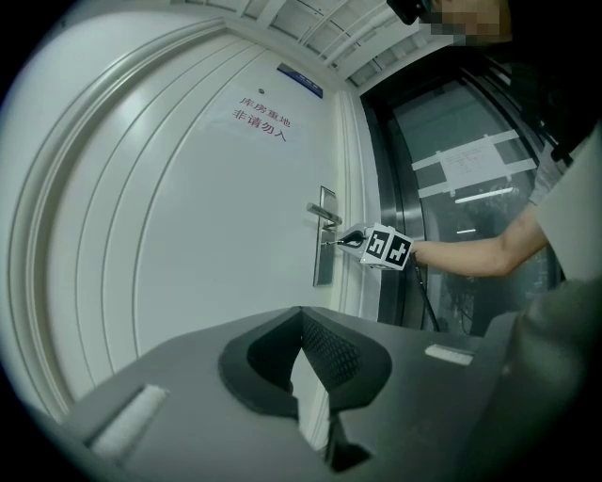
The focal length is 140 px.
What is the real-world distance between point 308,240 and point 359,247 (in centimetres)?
14.8

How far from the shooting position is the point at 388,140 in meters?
0.76

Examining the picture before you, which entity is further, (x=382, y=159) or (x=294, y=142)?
(x=382, y=159)

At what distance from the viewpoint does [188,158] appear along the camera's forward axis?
25.1 cm

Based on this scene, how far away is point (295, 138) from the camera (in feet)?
1.43

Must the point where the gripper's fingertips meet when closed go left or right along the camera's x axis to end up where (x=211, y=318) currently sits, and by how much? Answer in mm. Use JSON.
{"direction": "left", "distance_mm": 204}

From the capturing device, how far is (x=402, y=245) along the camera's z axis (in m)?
0.23

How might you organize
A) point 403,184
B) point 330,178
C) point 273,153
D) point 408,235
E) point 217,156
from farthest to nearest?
point 403,184, point 408,235, point 330,178, point 273,153, point 217,156

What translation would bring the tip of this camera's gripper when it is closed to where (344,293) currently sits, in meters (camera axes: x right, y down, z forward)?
(0.128, 0.123, 0.323)

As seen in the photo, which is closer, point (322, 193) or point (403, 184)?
point (322, 193)

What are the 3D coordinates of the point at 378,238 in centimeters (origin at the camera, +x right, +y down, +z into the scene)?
(14.8, -0.1, 25.8)

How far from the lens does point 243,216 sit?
12.52 inches

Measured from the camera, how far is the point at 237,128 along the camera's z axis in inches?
12.64

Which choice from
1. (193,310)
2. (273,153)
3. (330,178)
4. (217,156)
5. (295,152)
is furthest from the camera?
(330,178)

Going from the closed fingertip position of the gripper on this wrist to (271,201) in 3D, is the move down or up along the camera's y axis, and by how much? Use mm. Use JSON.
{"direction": "up", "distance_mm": 151}

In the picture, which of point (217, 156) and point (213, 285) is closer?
point (213, 285)

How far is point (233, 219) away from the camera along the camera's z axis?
1.000ft

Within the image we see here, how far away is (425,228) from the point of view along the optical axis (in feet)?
1.90

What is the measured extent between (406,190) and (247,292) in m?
0.89

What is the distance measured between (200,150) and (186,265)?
0.27 metres

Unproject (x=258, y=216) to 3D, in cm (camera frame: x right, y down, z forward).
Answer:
(-10.9, -5.4, 33.9)

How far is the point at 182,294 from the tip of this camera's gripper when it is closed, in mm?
284

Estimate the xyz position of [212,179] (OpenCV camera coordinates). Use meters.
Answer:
(-0.209, -0.138, 0.282)

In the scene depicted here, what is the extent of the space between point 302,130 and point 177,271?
585mm

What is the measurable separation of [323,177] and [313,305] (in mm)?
430

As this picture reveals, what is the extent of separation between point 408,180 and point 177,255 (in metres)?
1.03

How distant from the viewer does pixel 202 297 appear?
248 millimetres
